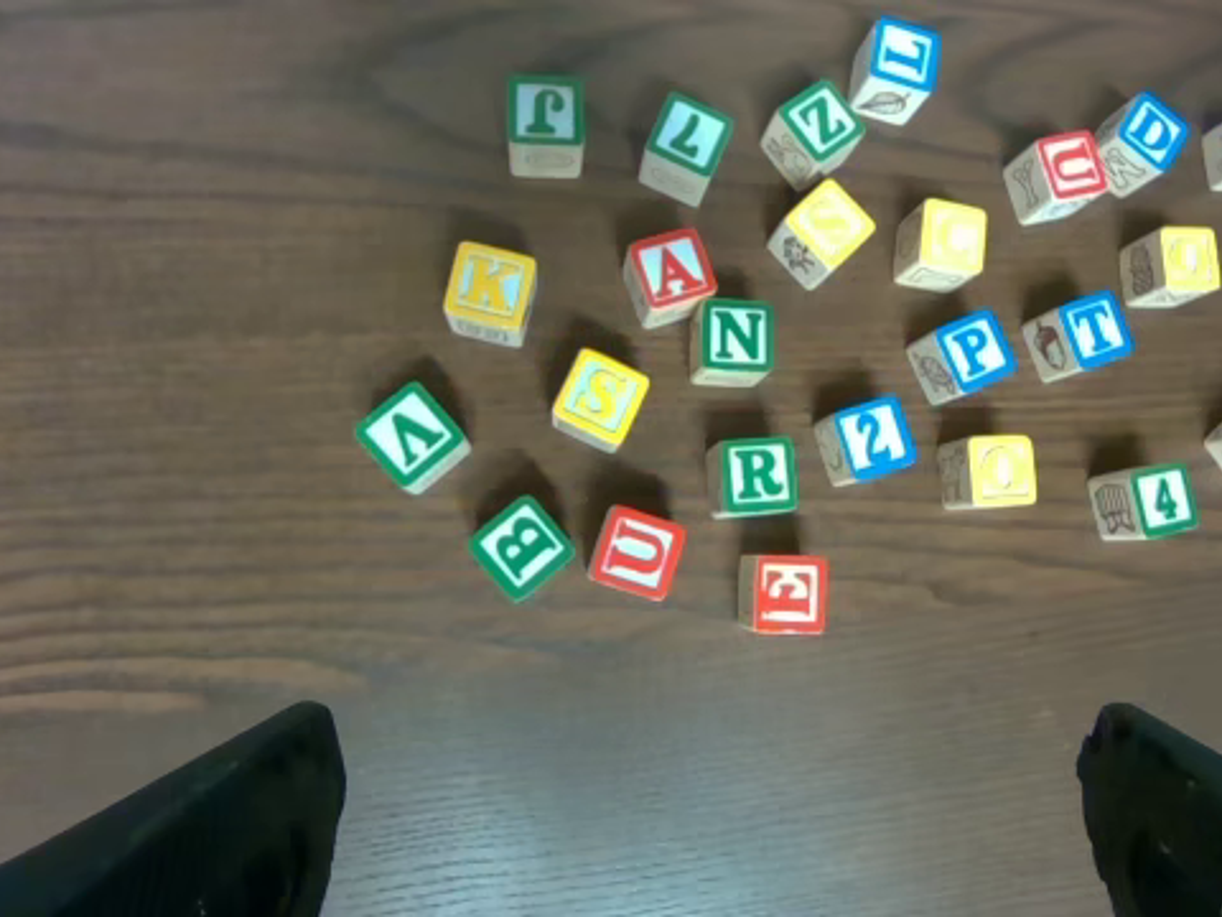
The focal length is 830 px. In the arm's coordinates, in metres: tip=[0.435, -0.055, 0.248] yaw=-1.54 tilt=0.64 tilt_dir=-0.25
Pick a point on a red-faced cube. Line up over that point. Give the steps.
Red-faced cube: pixel (637, 546)
Spot straight below the gripper: (576, 633)
Error right in the picture ≈ 0.021 m
Error up in the picture ≈ 0.035 m
Picture right, in the arm's axes = (cos(yaw), sin(yaw)) = (cos(-1.54), sin(-1.54)) = (0.031, -1.000)
Picture up, in the arm's axes = (-sin(yaw), cos(yaw)) = (1.000, 0.031)
Move = error right × picture right + error up × picture up = 0.021 × (0.031, -1.000) + 0.035 × (1.000, 0.031) = (0.036, -0.020) m
New position = tip + move = (0.435, -0.055) + (0.036, -0.020) = (0.471, -0.075) m
Distance to move = √(0.036² + (-0.020)²) = 0.041 m
Lined up already (within 0.02 m)? 0.041 ≥ 0.02, so no
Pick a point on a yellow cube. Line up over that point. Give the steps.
Yellow cube: pixel (591, 411)
Spot straight below the gripper: (576, 633)
Error right in the picture ≈ 0.002 m
Error up in the picture ≈ 0.087 m
Picture right, in the arm's axes = (cos(yaw), sin(yaw)) = (cos(-1.54), sin(-1.54)) = (0.031, -1.000)
Picture up, in the arm's axes = (-sin(yaw), cos(yaw)) = (1.000, 0.031)
Move = error right × picture right + error up × picture up = 0.002 × (0.031, -1.000) + 0.087 × (1.000, 0.031) = (0.087, 0.001) m
New position = tip + move = (0.435, -0.055) + (0.087, 0.001) = (0.522, -0.054) m
Distance to move = √(0.087² + 0.001²) = 0.087 m
Lined up already (within 0.02 m)? 0.087 ≥ 0.02, so no
